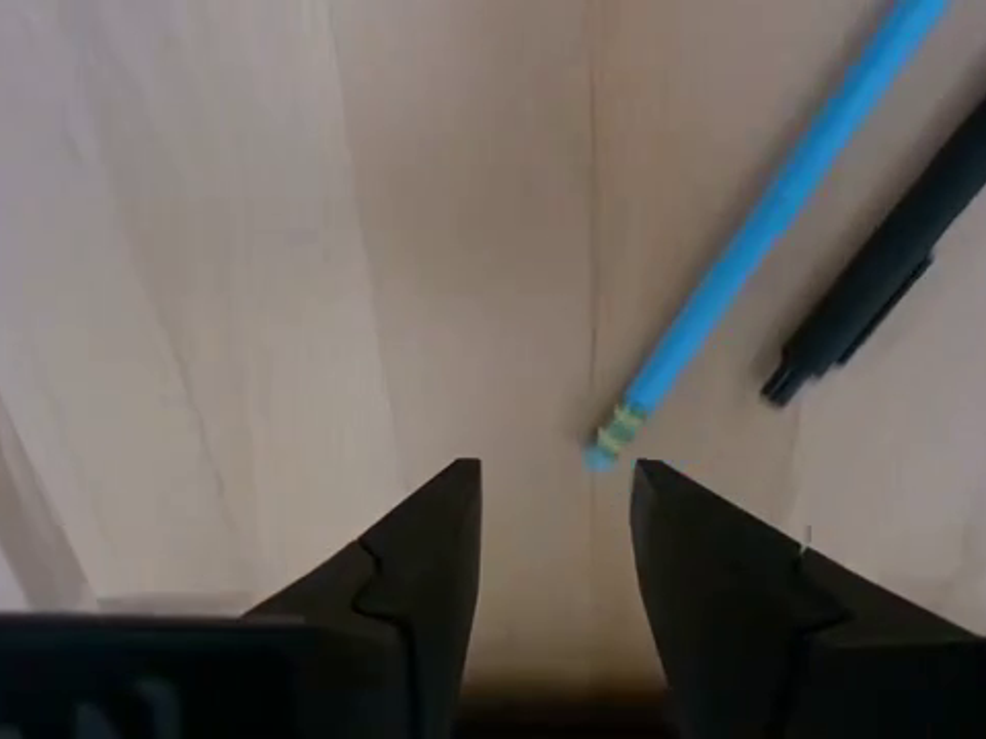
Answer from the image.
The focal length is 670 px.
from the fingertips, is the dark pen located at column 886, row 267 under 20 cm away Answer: yes
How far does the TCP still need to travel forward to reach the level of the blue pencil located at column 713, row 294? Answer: 4 cm
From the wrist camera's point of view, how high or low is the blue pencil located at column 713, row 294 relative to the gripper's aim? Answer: up 2 cm
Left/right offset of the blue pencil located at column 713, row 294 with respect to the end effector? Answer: right 4 cm
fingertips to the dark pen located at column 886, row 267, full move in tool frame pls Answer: right 7 cm, up 3 cm and forward 4 cm
